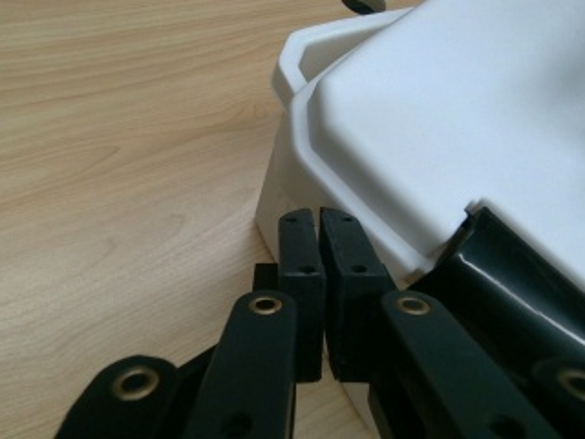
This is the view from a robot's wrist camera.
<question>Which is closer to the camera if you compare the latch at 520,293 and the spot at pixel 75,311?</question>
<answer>the latch at 520,293</answer>
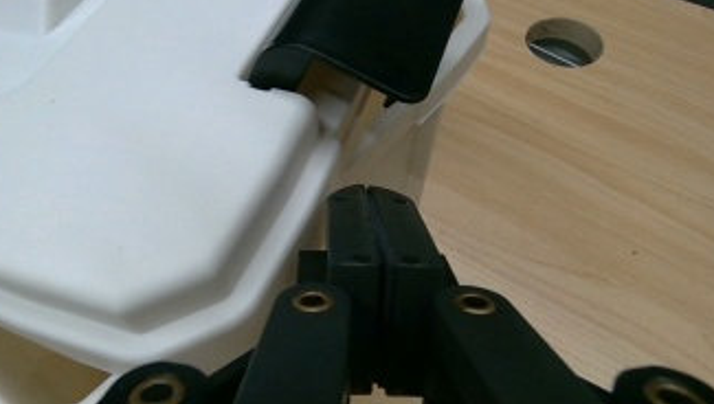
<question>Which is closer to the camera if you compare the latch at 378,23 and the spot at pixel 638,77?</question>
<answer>the latch at 378,23</answer>
